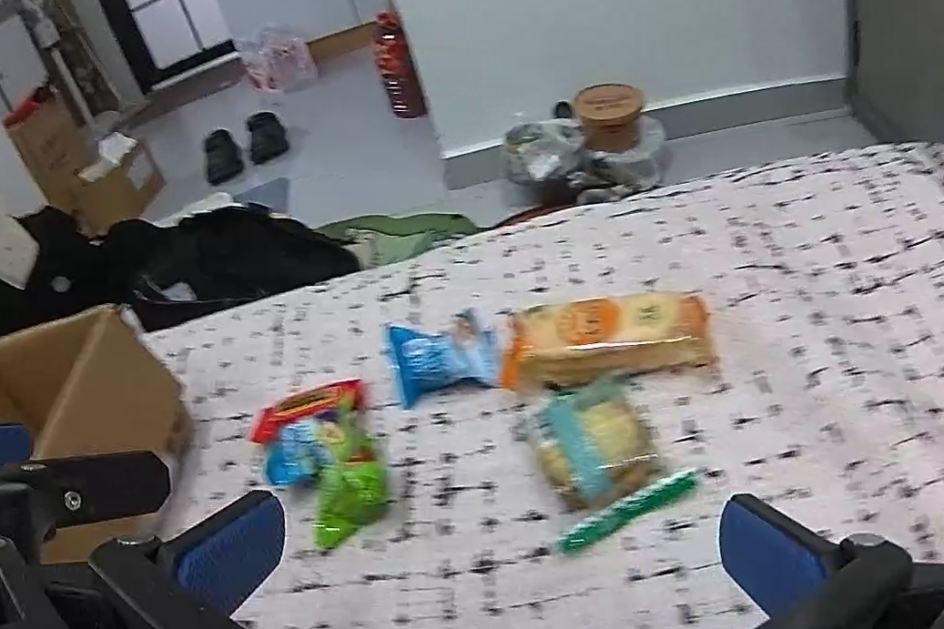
the depth at the patterned cloth near (918, 389)?
a: 561 millimeters
b: 274 millimeters
b

What's the distance from my viewpoint to the orange biscuit pack near (570, 344)?
a: 327 millimeters
b: 1077 millimeters
c: 487 millimeters
d: 724 millimeters
a

Longest visible extent of the orange biscuit pack near (570, 344)?
a: 100 millimeters
b: 61 millimeters
a

What's the distance from my viewpoint to the cardboard box near (119, 192)?
a: 811 millimeters
b: 3699 millimeters
c: 7900 millimeters
d: 1732 millimeters
d

